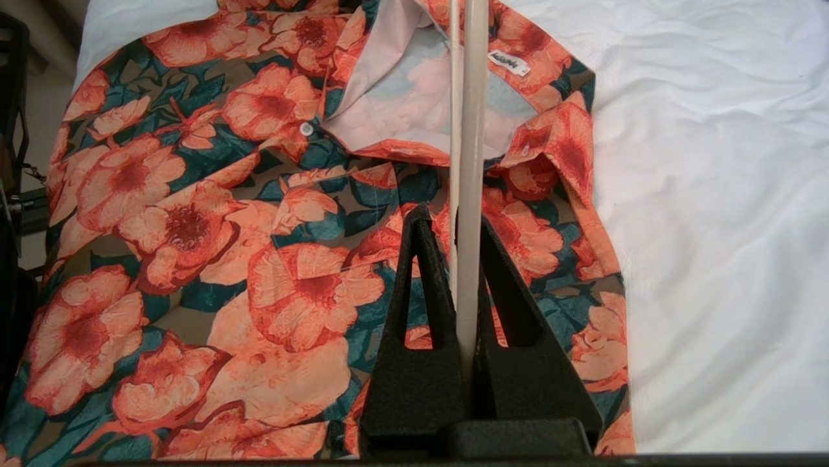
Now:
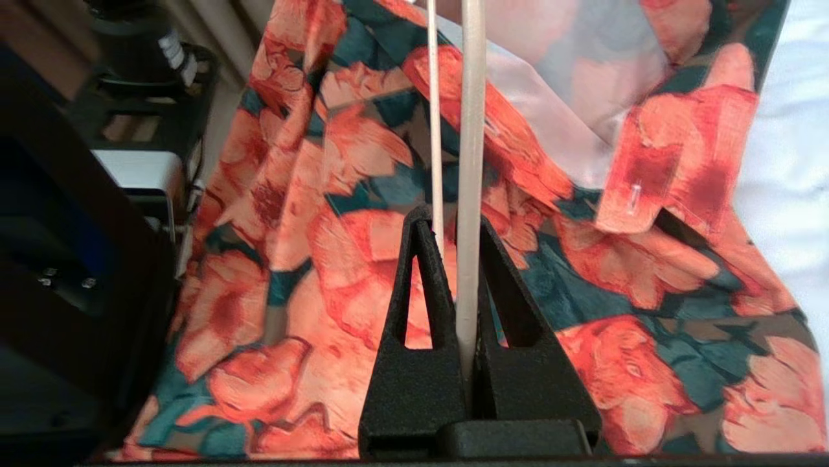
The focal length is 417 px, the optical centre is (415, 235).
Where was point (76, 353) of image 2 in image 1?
out of view
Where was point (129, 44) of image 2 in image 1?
out of view
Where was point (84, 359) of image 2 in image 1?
out of view
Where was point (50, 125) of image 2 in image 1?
out of view
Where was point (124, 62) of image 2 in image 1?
out of view
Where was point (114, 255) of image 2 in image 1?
out of view
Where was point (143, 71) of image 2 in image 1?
out of view
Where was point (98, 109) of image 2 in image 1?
out of view
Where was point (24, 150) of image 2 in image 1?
out of view
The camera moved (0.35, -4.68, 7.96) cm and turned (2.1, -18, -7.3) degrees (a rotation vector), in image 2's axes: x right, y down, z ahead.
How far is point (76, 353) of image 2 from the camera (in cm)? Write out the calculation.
Same point in image 1: out of view, so can't triangulate
Estimated depth ~ 29.2 cm
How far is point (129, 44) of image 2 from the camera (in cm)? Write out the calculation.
Same point in image 1: out of view, so can't triangulate
Estimated depth ~ 48.2 cm
